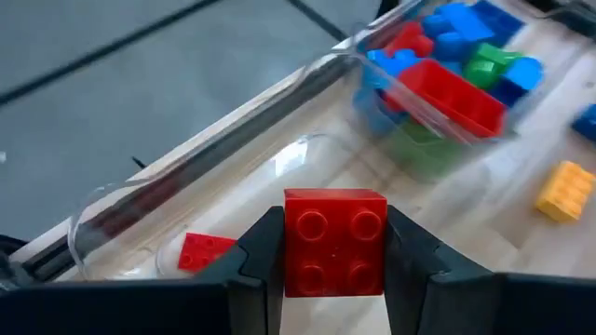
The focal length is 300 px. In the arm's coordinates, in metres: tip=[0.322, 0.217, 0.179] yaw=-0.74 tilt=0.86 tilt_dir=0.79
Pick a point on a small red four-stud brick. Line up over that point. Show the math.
Small red four-stud brick: at (333, 240)
Going straight down, the gripper lands at: (327, 222)
Offset right in the picture ≈ -0.001 m
Offset up in the picture ≈ -0.012 m
Picture right, in the arm's axes = (cos(yaw), sin(yaw)) = (cos(-0.74), sin(-0.74)) = (0.738, -0.674)
Picture up, in the arm's axes = (-sin(yaw), cos(yaw)) = (0.674, 0.738)
Move = offset right × picture right + offset up × picture up = -0.001 × (0.738, -0.674) + (-0.012) × (0.674, 0.738) = (-0.009, -0.008) m
Target = tip + move = (0.322, 0.217) + (-0.009, -0.008) = (0.313, 0.209) m
Length of the move = √((-0.009)² + (-0.008)²) = 0.012 m
Lined up already (within 0.02 m)? 0.012 < 0.02, so yes
